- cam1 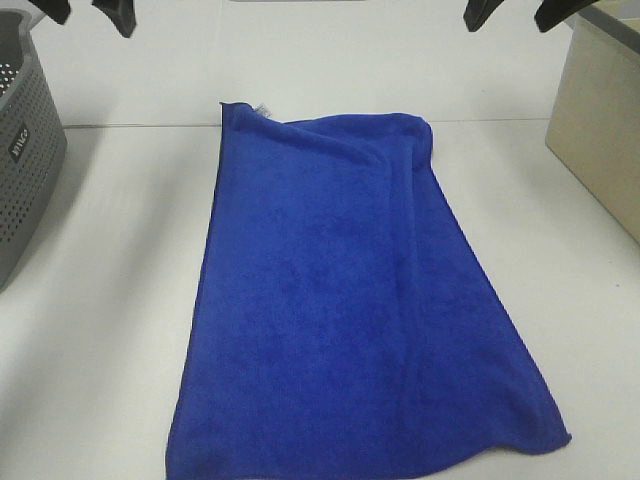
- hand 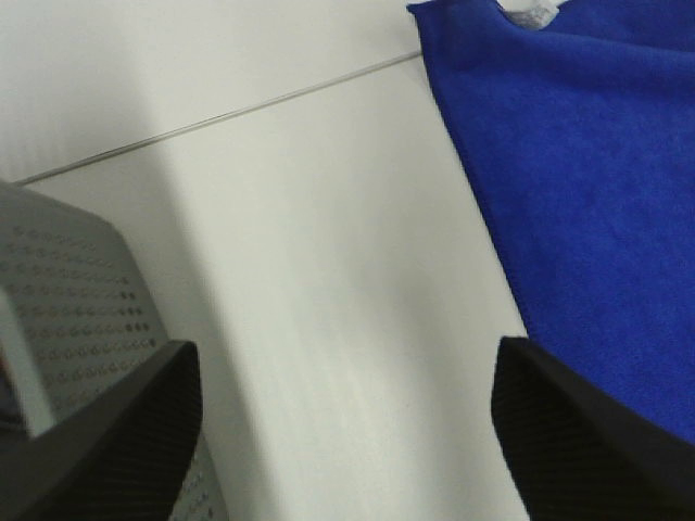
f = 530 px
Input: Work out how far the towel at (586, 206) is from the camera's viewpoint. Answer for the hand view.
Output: Roughly 340 mm
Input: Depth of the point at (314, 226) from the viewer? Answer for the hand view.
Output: Roughly 358 mm
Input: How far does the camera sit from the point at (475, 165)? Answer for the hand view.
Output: Roughly 351 mm
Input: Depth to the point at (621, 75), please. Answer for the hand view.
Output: Roughly 339 mm
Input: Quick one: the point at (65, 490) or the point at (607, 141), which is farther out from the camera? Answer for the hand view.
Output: The point at (607, 141)
